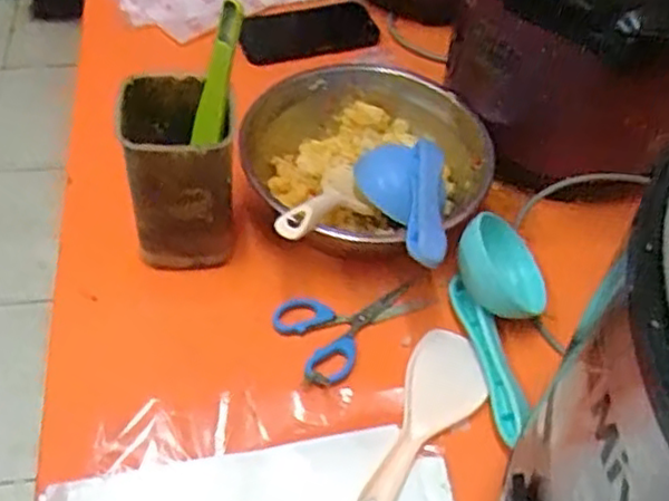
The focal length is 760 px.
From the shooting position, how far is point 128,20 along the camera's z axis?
0.918 metres

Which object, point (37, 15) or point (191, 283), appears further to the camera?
point (37, 15)

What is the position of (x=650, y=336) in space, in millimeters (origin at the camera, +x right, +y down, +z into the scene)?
(126, 34, 301)

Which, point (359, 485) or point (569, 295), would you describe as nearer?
point (359, 485)

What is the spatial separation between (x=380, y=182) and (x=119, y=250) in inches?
9.65

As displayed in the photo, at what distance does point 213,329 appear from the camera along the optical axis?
0.653 metres

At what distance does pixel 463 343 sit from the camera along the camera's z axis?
0.642 metres

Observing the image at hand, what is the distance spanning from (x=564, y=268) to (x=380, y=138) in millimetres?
233

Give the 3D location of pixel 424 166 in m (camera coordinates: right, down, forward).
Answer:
(0.079, -0.074, 0.668)

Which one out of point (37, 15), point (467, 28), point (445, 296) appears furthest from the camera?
point (37, 15)

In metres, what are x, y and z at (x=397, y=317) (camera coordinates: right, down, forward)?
(0.055, 0.059, 0.664)

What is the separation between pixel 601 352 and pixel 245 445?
1.040 ft

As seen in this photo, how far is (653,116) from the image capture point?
2.141 ft

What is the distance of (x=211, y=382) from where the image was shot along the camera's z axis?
2.019 feet

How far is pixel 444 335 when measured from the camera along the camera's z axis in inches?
25.46

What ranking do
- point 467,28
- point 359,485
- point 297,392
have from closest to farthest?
1. point 359,485
2. point 297,392
3. point 467,28

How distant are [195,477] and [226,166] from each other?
0.244 metres

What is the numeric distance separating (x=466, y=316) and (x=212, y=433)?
0.779ft

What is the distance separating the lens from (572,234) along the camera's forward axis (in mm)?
753

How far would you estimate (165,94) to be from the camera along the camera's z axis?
0.626 meters

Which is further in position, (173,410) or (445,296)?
(445,296)

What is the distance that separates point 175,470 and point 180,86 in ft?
1.001

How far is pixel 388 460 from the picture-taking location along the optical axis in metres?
0.583
